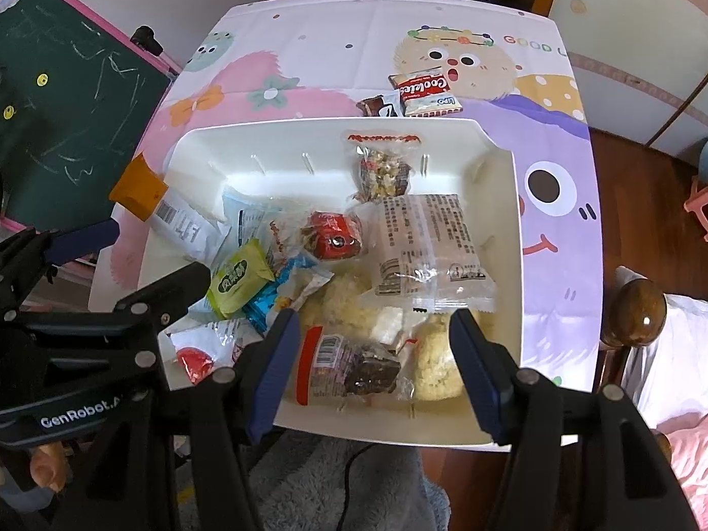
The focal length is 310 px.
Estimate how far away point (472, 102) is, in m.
0.347
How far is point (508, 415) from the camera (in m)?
0.067
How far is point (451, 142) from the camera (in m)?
0.263
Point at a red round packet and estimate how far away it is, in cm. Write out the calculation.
Pixel: (332, 234)
Edges: (301, 235), (360, 238)
Apparent span = sqrt((360 - 301)^2 + (238 - 235)^2) = 59 px
Real span ≈ 4.9 cm
Distance = focal length * real span / apparent span = 310 * 4.9 / 59 = 25.7 cm
